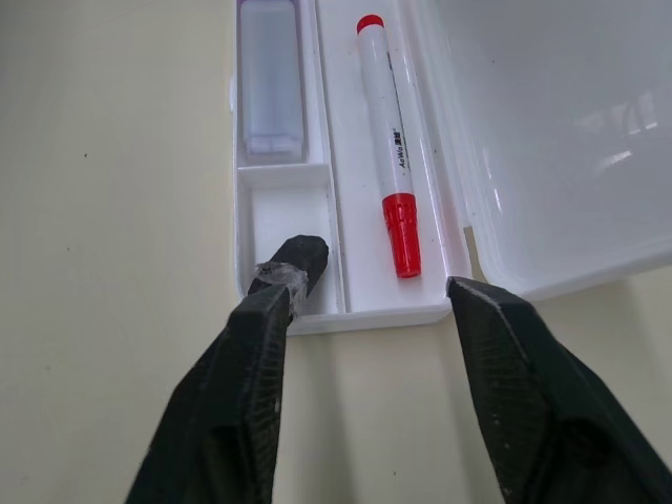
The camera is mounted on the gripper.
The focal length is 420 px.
- What's the camera depth reading for the spot at pixel (x=239, y=344)?
1. 1.1 inches 2. 1.8 inches 3. 2.9 inches 4. 4.5 inches
- 3
- So how far away from us is the spot at pixel (x=531, y=279) in this picture?
1. 0.6 inches 2. 5.8 inches 3. 2.7 inches 4. 1.3 inches
- 2
- i need the depth for the spot at pixel (x=500, y=479)
1. 3.0 inches 2. 5.9 inches 3. 1.5 inches
- 1
- Camera-wise, the spot at pixel (x=273, y=424) or the spot at pixel (x=266, y=128), which is closer?
1. the spot at pixel (x=266, y=128) 2. the spot at pixel (x=273, y=424)
- 2
